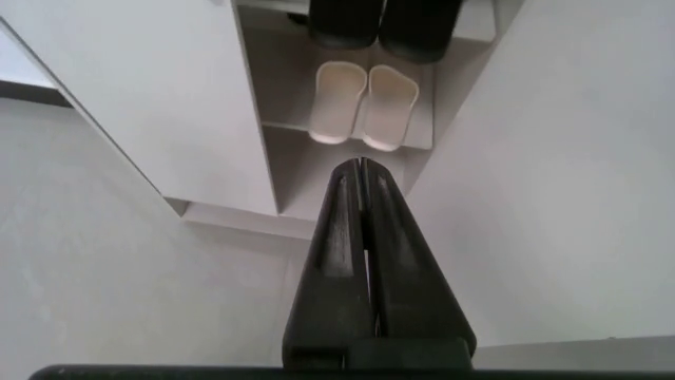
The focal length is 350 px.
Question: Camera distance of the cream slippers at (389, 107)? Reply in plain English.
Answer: Relative to the camera, the cream slippers at (389, 107) sits at a depth of 62.8 cm.

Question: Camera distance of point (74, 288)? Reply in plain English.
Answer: Relative to the camera, point (74, 288) sits at a depth of 87.0 cm.

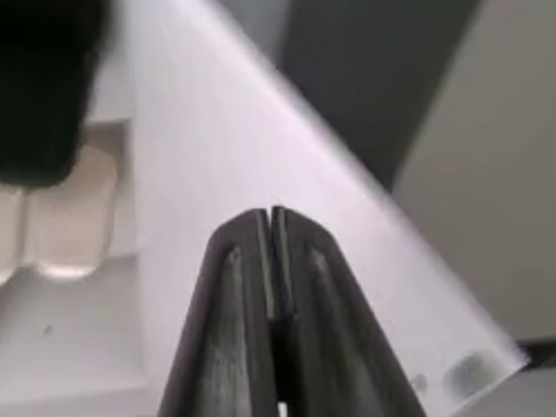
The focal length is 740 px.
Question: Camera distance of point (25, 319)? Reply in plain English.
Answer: Relative to the camera, point (25, 319) sits at a depth of 98.2 cm.

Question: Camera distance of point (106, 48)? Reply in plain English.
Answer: Relative to the camera, point (106, 48) sits at a depth of 60.2 cm.

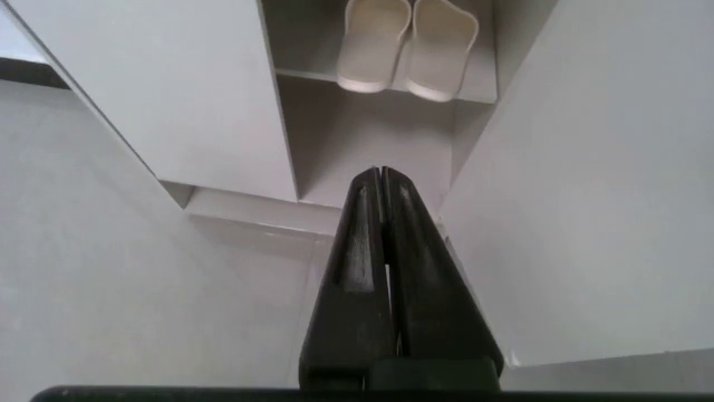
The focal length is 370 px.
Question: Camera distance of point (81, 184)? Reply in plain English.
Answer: Relative to the camera, point (81, 184) sits at a depth of 89.9 cm.

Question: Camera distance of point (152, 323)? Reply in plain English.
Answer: Relative to the camera, point (152, 323) sits at a depth of 74.9 cm.

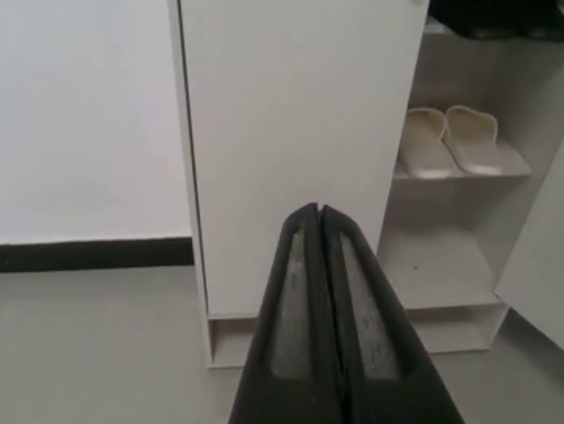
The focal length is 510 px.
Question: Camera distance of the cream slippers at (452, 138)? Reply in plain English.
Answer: Relative to the camera, the cream slippers at (452, 138) sits at a depth of 85.7 cm.

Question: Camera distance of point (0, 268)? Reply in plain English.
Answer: Relative to the camera, point (0, 268) sits at a depth of 107.3 cm.

